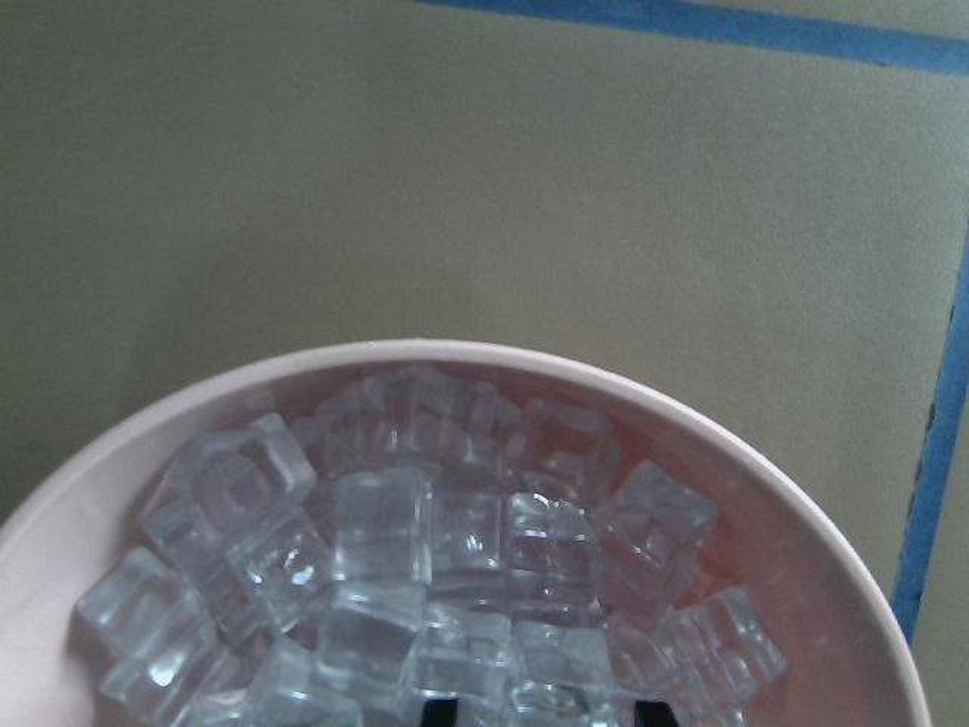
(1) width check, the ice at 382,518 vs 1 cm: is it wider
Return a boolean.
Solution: true
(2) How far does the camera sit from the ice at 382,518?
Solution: ~16.8 cm
